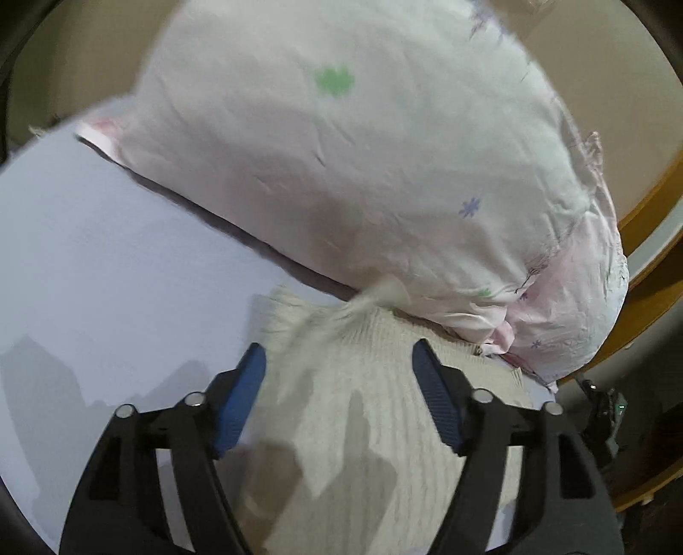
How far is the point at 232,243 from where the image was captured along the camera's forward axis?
0.641 ft

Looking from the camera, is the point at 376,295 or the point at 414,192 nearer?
the point at 414,192

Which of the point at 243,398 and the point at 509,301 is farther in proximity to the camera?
the point at 509,301

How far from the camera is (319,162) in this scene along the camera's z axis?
162mm

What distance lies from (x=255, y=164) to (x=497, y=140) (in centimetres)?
18.7

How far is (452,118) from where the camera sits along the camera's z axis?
0.489 ft

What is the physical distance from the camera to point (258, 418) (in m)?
0.137

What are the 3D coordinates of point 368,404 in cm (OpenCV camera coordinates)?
(2.5, 9.2, 18.1)

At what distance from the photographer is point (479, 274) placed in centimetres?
23.5

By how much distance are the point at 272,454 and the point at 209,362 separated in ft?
0.218

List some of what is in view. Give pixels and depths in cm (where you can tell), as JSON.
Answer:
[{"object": "pale sheet", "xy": [107, 265]}, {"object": "printed pillow", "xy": [363, 171], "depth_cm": 16.7}]

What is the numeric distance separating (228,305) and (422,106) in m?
0.192

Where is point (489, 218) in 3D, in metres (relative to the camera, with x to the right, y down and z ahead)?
(0.137, -0.057, 0.198)

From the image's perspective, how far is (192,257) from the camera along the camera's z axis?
169mm

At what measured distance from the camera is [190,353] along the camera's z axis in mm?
135

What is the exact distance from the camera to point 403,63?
130mm

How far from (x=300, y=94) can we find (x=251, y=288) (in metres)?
0.140

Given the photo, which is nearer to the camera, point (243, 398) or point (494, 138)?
point (243, 398)
